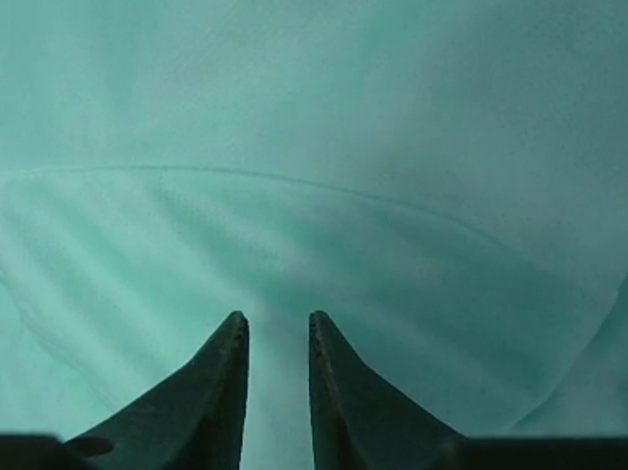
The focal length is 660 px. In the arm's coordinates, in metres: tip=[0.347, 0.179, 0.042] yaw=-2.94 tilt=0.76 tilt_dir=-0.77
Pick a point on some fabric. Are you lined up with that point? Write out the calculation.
Fabric: pixel (466, 97)
Going straight down, the gripper lands at: (329, 288)
Gap right in the image ≈ 0.033 m
Gap up in the image ≈ 0.050 m
Image right, in the arm's axes = (cos(yaw), sin(yaw)) = (cos(-2.94), sin(-2.94)) = (-0.980, -0.200)
Image up, in the arm's axes = (-sin(yaw), cos(yaw)) = (0.200, -0.980)
Move = gap right * image right + gap up * image up = 0.033 * (-0.980, -0.200) + 0.050 * (0.200, -0.980) = (-0.022, -0.056) m
Goal = tip + move = (0.347, 0.179) + (-0.022, -0.056) = (0.325, 0.123) m
Length of the move = sqrt((-0.022)^2 + (-0.056)^2) = 0.060 m
Lined up (within 0.02 m)? 0.060 >= 0.02, so no
